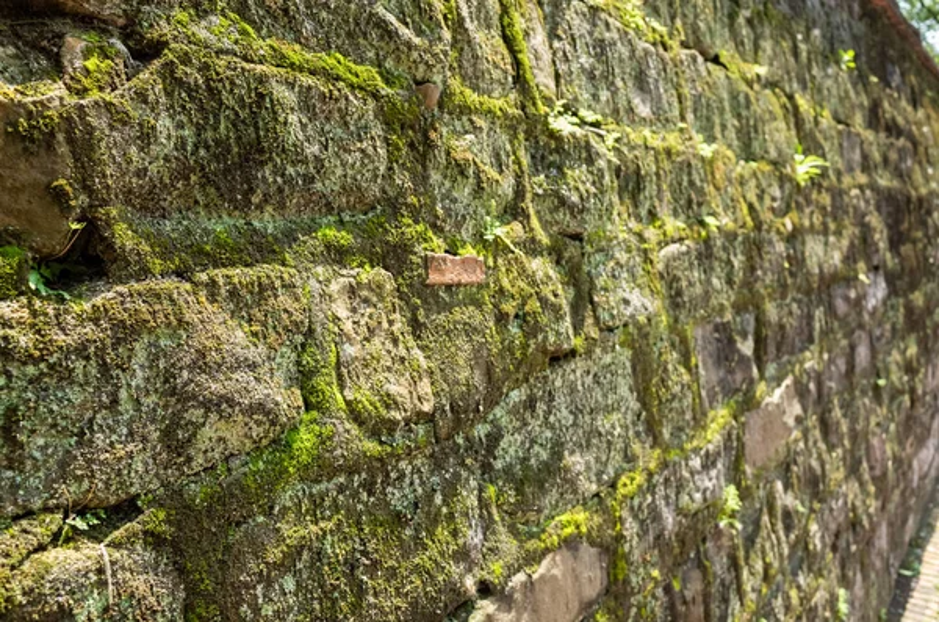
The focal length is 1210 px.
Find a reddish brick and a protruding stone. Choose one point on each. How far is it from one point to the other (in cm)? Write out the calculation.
Reddish brick: at (454, 270), depth ≈ 229.4 cm
Protruding stone: at (772, 426), depth ≈ 383.5 cm
Offset in the image plane ≈ 108.4 cm
Depth offset = 383.5 − 229.4 = 154.1 cm
Total distance = √(offset in the image plane² + depth offset²) = √(108.4² + 154.1²) = 188.4 cm
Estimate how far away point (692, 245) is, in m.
3.277
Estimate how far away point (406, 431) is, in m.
2.144
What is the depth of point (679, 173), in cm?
322.9
